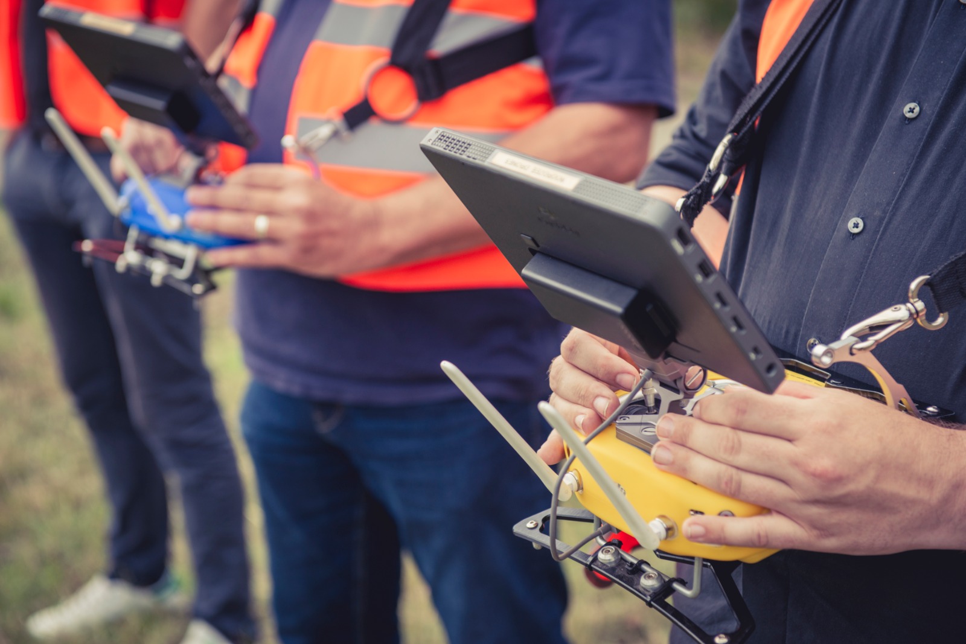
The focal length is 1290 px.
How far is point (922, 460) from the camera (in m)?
0.554
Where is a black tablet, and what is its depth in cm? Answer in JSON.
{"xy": [606, 258], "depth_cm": 54.2}
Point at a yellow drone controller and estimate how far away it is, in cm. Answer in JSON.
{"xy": [664, 492], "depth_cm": 58.5}
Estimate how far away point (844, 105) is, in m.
0.662
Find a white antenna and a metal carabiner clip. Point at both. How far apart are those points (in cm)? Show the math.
White antenna: at (601, 477), depth ~ 54.8 cm
Metal carabiner clip: at (876, 337), depth ~ 57.1 cm
Gap across the image ~ 13.7 cm
Depth gap = 57.1 - 54.8 = 2.3 cm
Distance = sqrt(gap across the image**2 + depth gap**2) = sqrt(13.7**2 + 2.3**2) = 13.9 cm
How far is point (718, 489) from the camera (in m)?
0.563
